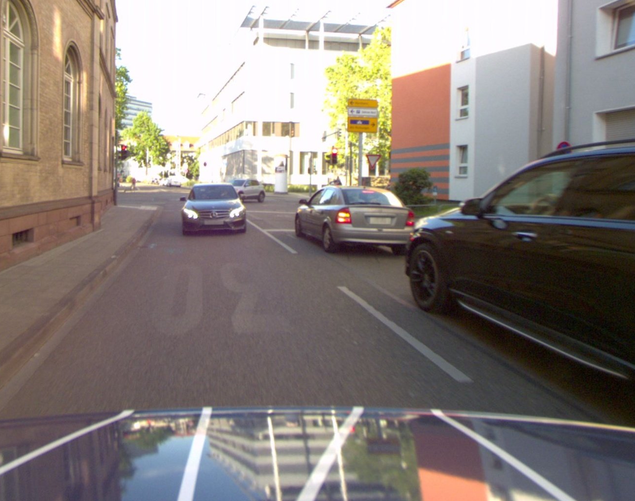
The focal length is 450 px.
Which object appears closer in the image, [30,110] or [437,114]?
[30,110]

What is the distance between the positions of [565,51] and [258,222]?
10711 mm

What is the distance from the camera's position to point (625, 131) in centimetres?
1329

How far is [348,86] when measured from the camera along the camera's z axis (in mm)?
41340

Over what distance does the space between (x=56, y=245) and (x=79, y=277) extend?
207 centimetres

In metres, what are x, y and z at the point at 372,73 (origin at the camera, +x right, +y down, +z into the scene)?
(4.68, -16.20, 41.49)

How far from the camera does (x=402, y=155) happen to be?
27657mm

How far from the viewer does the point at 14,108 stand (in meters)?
6.69

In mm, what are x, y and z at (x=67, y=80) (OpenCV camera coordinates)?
(-5872, -3957, 9088)

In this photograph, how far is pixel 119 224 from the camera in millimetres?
13775

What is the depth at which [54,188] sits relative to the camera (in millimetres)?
8127

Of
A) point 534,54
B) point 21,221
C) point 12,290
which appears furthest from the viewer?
point 534,54

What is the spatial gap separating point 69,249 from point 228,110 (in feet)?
203

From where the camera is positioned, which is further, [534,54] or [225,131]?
[225,131]

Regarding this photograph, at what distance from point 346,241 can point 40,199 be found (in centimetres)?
591

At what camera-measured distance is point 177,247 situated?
35.2 ft

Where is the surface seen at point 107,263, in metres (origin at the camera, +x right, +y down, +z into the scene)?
(-4.00, 0.29, 7.90)

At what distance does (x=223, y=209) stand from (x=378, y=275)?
19.0 ft

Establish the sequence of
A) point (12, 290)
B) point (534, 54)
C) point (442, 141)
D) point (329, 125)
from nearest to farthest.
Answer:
point (12, 290)
point (534, 54)
point (442, 141)
point (329, 125)

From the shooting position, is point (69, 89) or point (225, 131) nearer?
point (69, 89)

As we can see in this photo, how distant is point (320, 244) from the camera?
391 inches

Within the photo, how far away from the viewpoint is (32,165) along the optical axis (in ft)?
22.5

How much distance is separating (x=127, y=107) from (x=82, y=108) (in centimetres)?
3172
